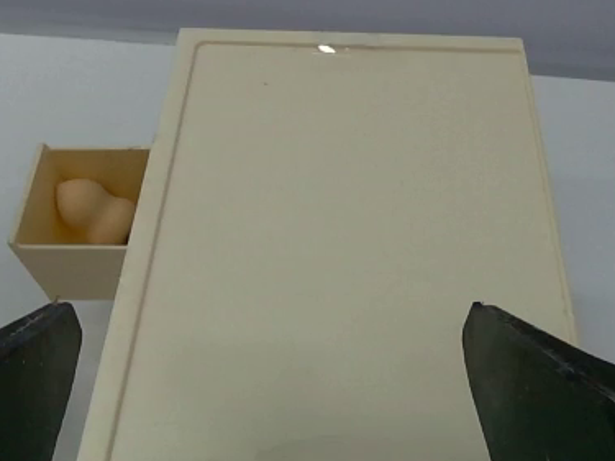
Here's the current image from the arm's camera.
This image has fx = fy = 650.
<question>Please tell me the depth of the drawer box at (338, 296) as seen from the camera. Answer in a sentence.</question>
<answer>The image puts the drawer box at (338, 296) at a depth of 245 mm.</answer>
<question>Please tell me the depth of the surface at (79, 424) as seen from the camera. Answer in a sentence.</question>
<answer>The image puts the surface at (79, 424) at a depth of 449 mm.</answer>
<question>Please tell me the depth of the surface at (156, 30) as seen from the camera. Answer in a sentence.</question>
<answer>The image puts the surface at (156, 30) at a depth of 671 mm.</answer>
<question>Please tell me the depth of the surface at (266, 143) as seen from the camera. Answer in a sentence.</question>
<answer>The image puts the surface at (266, 143) at a depth of 284 mm.</answer>
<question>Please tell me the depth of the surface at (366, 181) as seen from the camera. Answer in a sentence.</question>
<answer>The image puts the surface at (366, 181) at a depth of 273 mm.</answer>
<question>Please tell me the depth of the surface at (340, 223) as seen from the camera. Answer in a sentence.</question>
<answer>The image puts the surface at (340, 223) at a depth of 262 mm.</answer>
